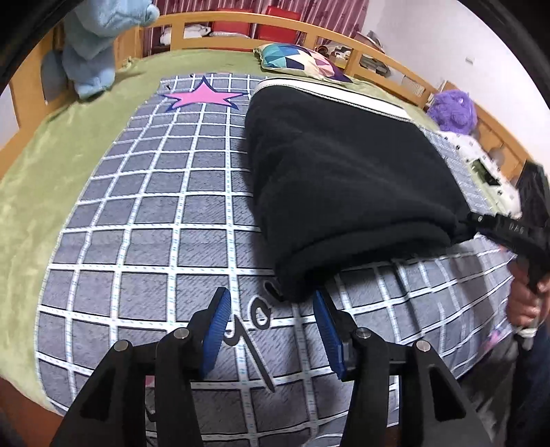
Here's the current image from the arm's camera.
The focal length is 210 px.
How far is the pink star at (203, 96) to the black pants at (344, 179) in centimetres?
35.7
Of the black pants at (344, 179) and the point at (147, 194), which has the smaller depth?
black pants at (344, 179)
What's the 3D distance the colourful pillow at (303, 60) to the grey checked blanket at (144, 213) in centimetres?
79.3
